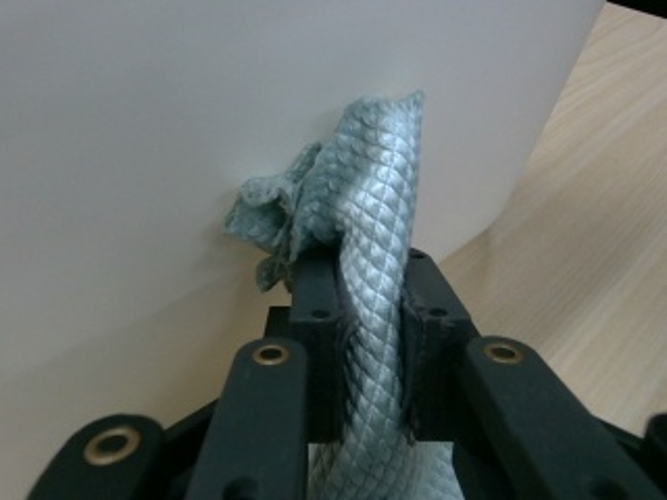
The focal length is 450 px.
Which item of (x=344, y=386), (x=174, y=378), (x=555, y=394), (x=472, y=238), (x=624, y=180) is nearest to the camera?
(x=555, y=394)

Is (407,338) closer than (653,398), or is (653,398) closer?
(407,338)

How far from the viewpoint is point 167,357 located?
10.8 centimetres

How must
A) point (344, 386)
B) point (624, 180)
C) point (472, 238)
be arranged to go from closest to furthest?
point (344, 386) < point (472, 238) < point (624, 180)

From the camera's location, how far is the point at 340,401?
0.260 ft

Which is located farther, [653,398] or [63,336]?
[653,398]

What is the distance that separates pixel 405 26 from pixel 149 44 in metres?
0.05

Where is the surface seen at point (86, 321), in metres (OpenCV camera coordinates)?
(-0.056, 0.016, 0.101)

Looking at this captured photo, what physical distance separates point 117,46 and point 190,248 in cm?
3.7

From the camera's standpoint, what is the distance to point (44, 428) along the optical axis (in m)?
0.11

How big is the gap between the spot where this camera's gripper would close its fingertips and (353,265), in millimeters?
25

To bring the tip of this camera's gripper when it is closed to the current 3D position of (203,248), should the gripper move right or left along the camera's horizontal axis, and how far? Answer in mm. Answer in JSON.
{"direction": "left", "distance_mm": 33}

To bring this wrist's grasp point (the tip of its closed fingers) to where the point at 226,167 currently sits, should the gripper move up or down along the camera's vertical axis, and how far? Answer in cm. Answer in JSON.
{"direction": "up", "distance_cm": 2.2}

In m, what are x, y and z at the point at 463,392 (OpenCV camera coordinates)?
(0.021, 0.023, 0.072)

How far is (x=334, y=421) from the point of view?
77 mm

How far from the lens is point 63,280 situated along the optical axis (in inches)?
3.61

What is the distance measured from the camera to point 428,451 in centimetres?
8.6

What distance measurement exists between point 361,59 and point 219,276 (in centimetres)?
5.3

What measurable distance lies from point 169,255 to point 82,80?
0.03 metres

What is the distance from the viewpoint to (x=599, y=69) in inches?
12.73

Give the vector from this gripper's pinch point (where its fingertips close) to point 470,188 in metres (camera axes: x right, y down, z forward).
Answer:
(0.049, -0.033, 0.072)

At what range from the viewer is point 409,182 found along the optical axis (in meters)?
0.09

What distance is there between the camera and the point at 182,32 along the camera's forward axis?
0.245ft

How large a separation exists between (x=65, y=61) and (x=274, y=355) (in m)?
0.06

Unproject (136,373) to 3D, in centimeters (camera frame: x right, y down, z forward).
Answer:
(-4.6, 2.9, 10.4)

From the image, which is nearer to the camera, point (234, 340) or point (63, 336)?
point (63, 336)

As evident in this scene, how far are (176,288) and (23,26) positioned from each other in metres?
0.05
